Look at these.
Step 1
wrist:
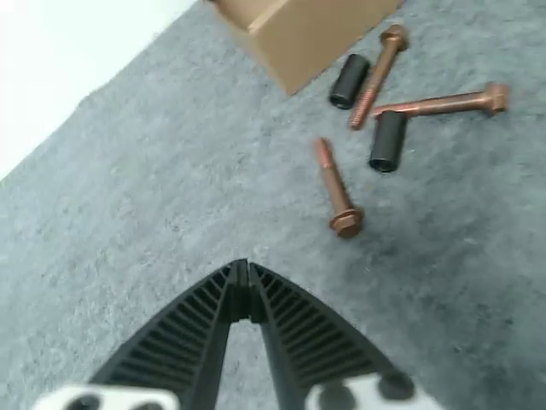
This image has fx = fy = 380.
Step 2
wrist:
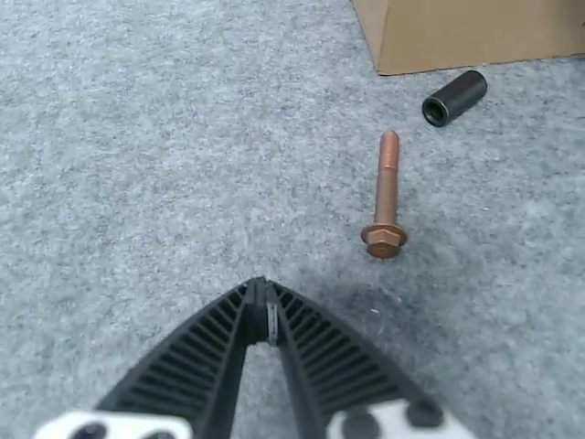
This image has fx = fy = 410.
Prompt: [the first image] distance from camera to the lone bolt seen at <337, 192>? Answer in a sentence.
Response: The depth of the lone bolt seen at <337, 192> is 23.6 centimetres.

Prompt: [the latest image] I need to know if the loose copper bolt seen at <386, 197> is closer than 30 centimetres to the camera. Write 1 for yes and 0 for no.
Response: 1

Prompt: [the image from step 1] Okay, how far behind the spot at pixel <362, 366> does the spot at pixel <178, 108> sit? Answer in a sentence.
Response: From the viewpoint, the spot at pixel <178, 108> is farther than the spot at pixel <362, 366> by approximately 27.8 centimetres.

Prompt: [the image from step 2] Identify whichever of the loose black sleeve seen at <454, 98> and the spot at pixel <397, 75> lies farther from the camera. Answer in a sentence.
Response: Of the loose black sleeve seen at <454, 98> and the spot at pixel <397, 75>, the one with the larger depth is the spot at pixel <397, 75>.

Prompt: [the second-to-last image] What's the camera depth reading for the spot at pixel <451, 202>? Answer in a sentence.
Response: From where the picture was taken, the spot at pixel <451, 202> is about 21.4 centimetres away.

